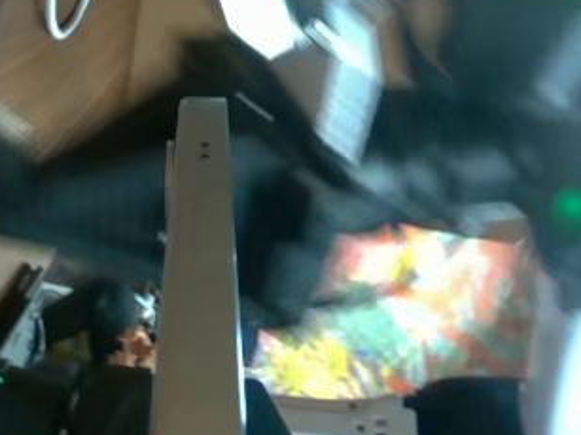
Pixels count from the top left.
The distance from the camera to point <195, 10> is 83 cm.
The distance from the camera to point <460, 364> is 301 cm.
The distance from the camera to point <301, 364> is 281 cm.
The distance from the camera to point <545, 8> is 18 cm.
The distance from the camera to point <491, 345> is 299 cm.
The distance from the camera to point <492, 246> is 275 cm.
